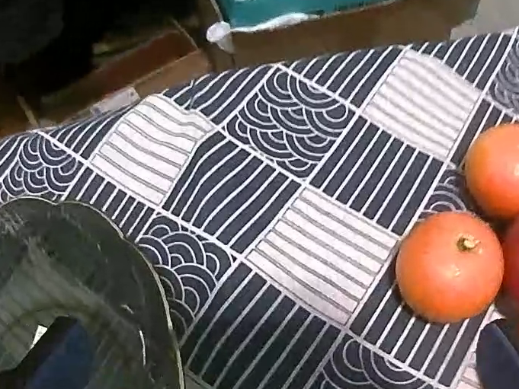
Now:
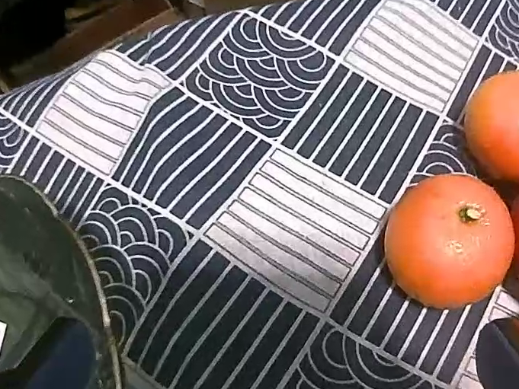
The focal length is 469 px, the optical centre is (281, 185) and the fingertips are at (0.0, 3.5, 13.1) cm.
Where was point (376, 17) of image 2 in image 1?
[392, 74]
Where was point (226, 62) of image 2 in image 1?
[261, 110]
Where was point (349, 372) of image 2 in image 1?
[365, 375]
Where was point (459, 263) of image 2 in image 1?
[457, 285]
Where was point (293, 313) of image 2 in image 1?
[318, 325]
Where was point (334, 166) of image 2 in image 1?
[354, 203]
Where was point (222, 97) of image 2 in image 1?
[258, 142]
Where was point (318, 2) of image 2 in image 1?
[342, 59]
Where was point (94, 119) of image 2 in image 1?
[144, 156]
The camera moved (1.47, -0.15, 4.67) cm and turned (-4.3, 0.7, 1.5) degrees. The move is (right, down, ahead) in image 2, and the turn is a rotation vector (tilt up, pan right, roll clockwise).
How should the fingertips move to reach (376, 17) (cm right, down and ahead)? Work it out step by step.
In image 1: (392, 74)
Lens distortion: too large to triangulate
Depth ≈ 29.5 cm
Right of the camera ≈ 6.4 cm
Down from the camera ≈ -11.2 cm
Offset = (right, down, depth) - fingertips = (6.4, -11.2, 29.5) - (0.0, 3.5, 13.1) = (6.4, -14.7, 16.4) cm
Between the fingers? no
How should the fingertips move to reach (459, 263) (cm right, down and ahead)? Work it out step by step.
In image 1: (457, 285)
Lens distortion: too large to triangulate
Depth ≈ 19.0 cm
Right of the camera ≈ 7.6 cm
Down from the camera ≈ 3.4 cm
Offset = (right, down, depth) - fingertips = (7.6, 3.4, 19.0) - (0.0, 3.5, 13.1) = (7.6, -0.1, 5.9) cm
Between the fingers? no
